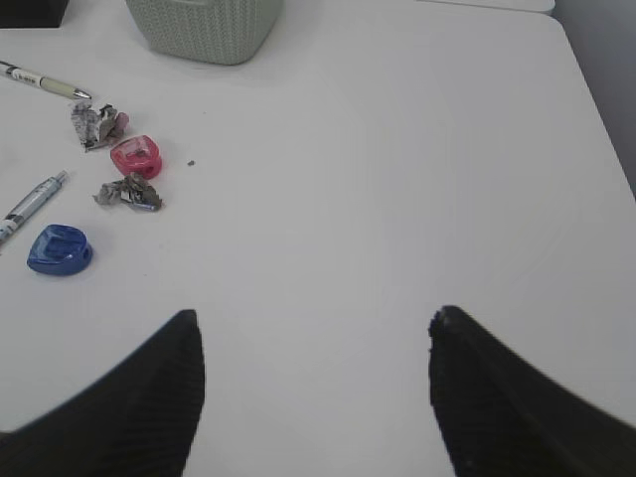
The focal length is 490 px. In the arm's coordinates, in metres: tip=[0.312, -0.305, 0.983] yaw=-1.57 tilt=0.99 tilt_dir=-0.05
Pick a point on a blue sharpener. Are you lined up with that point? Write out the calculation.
Blue sharpener: pixel (60, 248)
Spot straight below the gripper: (282, 446)
Offset right in the picture: about -0.168 m
Offset up in the picture: about 0.136 m
Picture right, in the arm's axes = (cos(yaw), sin(yaw)) = (cos(-1.57), sin(-1.57)) = (0.001, -1.000)
Picture up, in the arm's axes = (-sin(yaw), cos(yaw)) = (1.000, 0.001)
Move = offset right * picture right + offset up * picture up = -0.168 * (0.001, -1.000) + 0.136 * (1.000, 0.001) = (0.136, 0.168) m
Target = tip + move = (0.312, -0.305) + (0.136, 0.168) = (0.448, -0.137) m
Distance to move = sqrt(0.136^2 + 0.168^2) = 0.216 m
Lined up (within 0.02 m)? 0.216 >= 0.02, so no
